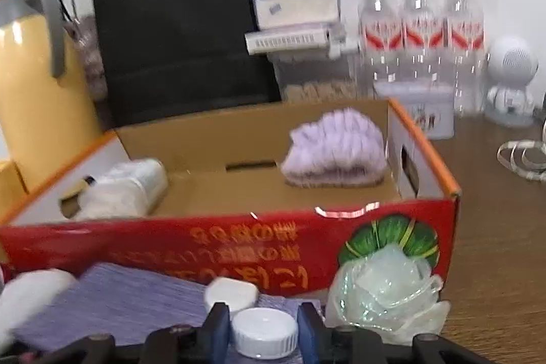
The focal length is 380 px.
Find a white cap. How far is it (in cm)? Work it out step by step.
Pixel: (238, 295)
Edge pixels: (204, 292), (256, 303)
Span in the image = sqrt((256 - 204)^2 + (303 - 292)^2) = 53 px
Physical span: about 2.9 cm
Depth = focal length * physical span / span in the image = 380 * 2.9 / 53 = 20.8 cm
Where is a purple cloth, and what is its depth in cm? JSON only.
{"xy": [125, 302], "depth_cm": 18.8}
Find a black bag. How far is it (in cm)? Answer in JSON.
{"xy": [173, 6], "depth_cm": 44.0}
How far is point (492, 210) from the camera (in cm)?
28.1
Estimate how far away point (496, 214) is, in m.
0.274
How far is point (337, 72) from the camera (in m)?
0.436
